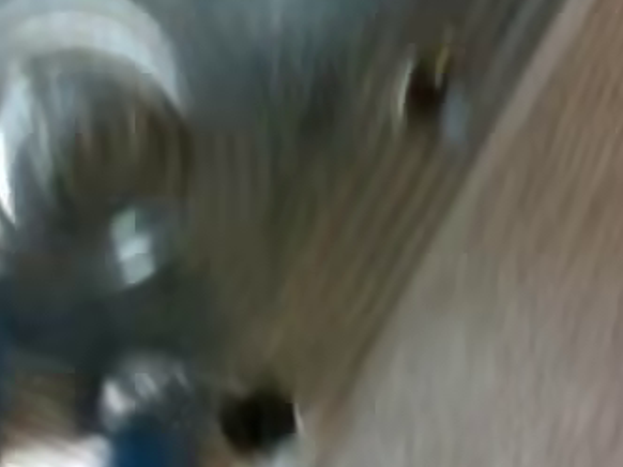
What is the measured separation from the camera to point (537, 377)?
21.8 cm

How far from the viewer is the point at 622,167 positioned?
0.208 metres

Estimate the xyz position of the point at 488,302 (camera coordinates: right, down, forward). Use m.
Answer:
(0.033, 0.013, 0.213)

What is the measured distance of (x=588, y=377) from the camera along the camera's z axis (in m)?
0.218

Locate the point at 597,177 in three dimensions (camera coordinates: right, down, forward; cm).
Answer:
(5.1, -1.0, 20.8)

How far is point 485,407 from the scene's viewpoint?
0.219m

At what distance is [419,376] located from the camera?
21.6 cm

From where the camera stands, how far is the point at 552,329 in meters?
0.215

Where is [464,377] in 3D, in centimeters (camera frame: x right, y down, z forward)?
(2.9, 2.7, 21.7)

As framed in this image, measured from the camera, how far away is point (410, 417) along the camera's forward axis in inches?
8.60

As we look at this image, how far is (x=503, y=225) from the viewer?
0.688 feet

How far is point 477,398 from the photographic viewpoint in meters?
0.218
